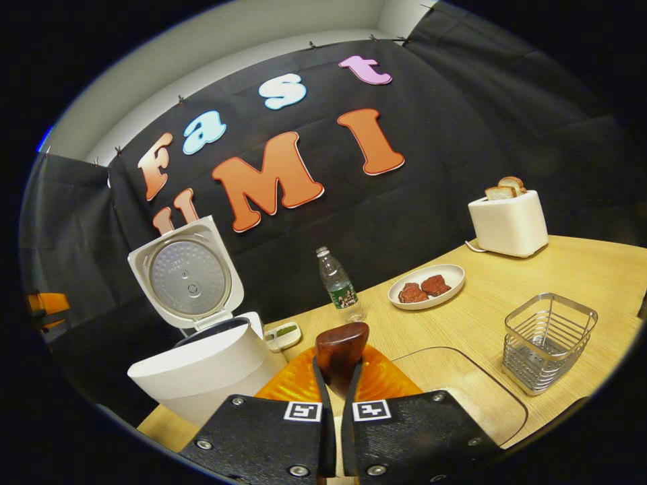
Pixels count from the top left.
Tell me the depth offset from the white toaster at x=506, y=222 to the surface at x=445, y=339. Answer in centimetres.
Around -7.7 cm, I think.

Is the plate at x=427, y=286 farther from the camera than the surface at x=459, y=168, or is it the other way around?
The surface at x=459, y=168, it's more distant.

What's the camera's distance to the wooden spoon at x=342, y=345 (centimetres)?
That's 9.4 cm.

